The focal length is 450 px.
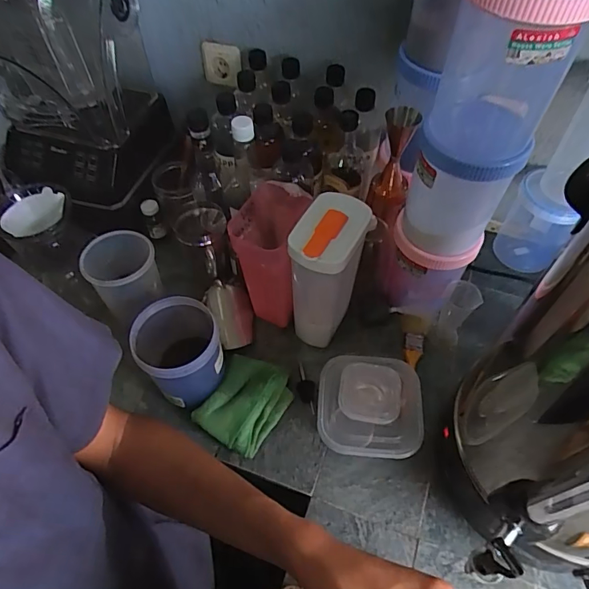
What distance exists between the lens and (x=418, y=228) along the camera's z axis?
64.1 cm

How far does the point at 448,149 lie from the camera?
1.713ft

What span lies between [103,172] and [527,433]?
2.374ft

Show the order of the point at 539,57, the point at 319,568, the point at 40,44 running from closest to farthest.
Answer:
1. the point at 319,568
2. the point at 539,57
3. the point at 40,44

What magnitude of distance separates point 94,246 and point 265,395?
0.326 metres

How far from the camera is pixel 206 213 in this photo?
72.7cm

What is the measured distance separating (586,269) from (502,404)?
22.5 centimetres

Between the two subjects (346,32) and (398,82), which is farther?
(346,32)

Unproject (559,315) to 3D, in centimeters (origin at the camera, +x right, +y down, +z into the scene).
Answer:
(23.0, 1.9, 38.6)

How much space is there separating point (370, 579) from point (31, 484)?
234 mm

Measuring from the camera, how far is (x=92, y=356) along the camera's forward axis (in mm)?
401

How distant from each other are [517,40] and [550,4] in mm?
32

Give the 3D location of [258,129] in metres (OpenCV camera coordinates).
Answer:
(-0.056, -0.257, 0.697)

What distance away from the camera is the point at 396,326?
75.4 cm

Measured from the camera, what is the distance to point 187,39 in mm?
838

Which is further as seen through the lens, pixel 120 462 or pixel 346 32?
pixel 346 32

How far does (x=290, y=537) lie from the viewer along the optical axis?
1.077 ft

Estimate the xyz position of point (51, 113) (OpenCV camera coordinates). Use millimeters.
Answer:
(-388, -289, 713)

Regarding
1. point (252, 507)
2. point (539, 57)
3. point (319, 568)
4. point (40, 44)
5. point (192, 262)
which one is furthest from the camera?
point (192, 262)

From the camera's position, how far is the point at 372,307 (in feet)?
2.530

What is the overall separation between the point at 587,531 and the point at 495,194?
1.239 feet

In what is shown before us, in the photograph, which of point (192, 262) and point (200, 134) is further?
point (192, 262)

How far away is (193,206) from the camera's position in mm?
749
